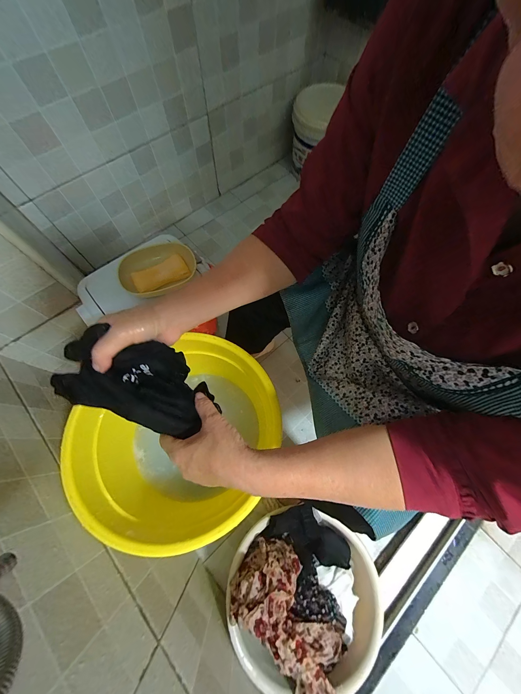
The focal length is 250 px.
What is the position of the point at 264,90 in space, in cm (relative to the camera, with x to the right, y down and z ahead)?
(1.5, -102.6, 100.0)

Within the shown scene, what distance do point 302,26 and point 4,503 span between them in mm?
1621

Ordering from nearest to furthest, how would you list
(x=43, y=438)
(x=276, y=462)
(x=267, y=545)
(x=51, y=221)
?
(x=276, y=462) → (x=43, y=438) → (x=267, y=545) → (x=51, y=221)

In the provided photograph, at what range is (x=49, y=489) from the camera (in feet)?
1.278

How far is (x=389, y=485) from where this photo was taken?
24.0 centimetres

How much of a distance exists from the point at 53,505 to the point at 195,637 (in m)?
0.339

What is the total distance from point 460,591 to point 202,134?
5.292 ft

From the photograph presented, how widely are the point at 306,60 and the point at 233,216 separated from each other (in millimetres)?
666

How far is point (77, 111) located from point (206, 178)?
50.3cm

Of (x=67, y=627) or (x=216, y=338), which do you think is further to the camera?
(x=216, y=338)

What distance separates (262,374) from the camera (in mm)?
479

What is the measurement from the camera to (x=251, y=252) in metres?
0.333

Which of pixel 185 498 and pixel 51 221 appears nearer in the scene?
pixel 185 498

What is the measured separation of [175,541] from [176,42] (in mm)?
1298

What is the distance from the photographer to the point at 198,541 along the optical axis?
0.379 metres

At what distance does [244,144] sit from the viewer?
109.5cm

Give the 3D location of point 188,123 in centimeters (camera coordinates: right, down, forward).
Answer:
(-24.9, -77.2, 86.3)

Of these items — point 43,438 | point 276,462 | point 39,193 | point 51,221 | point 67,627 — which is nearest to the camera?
point 276,462

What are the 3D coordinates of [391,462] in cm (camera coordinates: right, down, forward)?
(13.0, 11.4, 24.7)

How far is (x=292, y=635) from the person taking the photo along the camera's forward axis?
0.445m

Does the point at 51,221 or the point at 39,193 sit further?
the point at 51,221

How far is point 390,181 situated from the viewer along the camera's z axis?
0.713 ft

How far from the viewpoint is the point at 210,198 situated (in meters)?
1.137
